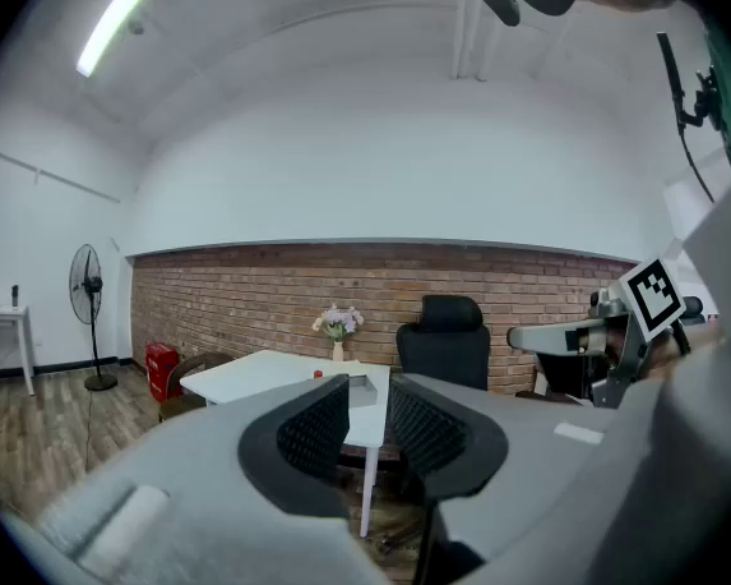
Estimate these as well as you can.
1. Depth reading at point [357, 249], in centimetres?
110.5 cm
2. Which of these is closer to the viewer: point [450, 148] or point [264, 259]?
point [450, 148]
3. If I'm looking through this camera, how far away is point [327, 161], in centimetres?
101.3 cm
4. How much is the distance from point [357, 249] to point [341, 266], in centimetres?
13.8 cm
5. Measure how far point [264, 259] and point [227, 369] are from each other. Give it in centimetres.
73.0 cm
6. Distance of point [450, 148] relative to point [327, 161], in centimetres?
74.4 cm
